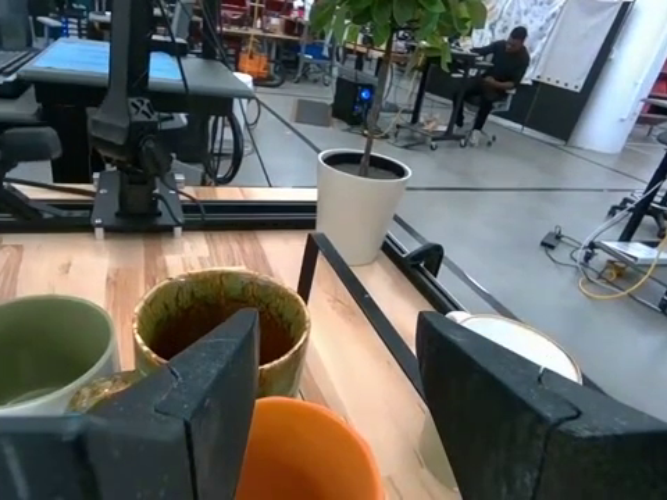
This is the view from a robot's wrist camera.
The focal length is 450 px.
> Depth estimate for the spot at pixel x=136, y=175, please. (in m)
About 0.61 meters
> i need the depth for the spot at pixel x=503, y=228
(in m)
About 3.37 meters
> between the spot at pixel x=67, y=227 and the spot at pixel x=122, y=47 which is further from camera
The spot at pixel x=67, y=227
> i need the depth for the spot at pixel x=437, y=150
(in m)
About 5.10 meters
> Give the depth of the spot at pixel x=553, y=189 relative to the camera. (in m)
About 4.45 meters
